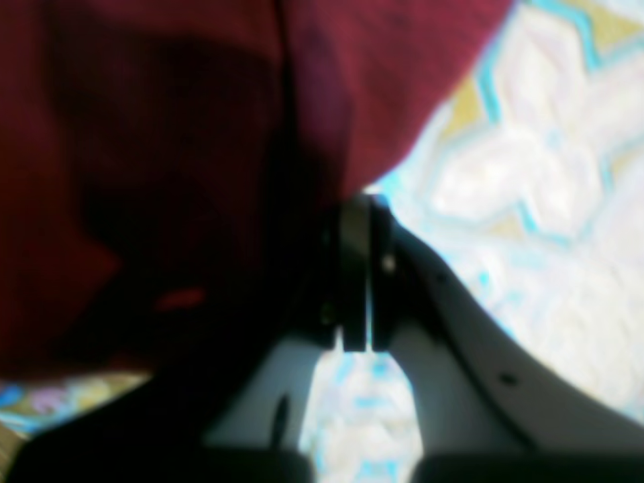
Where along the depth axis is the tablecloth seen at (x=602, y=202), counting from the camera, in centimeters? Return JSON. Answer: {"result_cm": 12.9}
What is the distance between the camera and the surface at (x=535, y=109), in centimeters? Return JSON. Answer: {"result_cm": 10.8}
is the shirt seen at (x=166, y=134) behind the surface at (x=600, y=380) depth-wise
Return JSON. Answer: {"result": false}
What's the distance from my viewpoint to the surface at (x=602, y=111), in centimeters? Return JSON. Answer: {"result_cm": 11.1}
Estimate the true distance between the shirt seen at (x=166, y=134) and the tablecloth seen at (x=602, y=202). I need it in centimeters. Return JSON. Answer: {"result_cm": 15.0}
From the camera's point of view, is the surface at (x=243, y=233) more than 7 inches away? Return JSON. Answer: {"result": false}
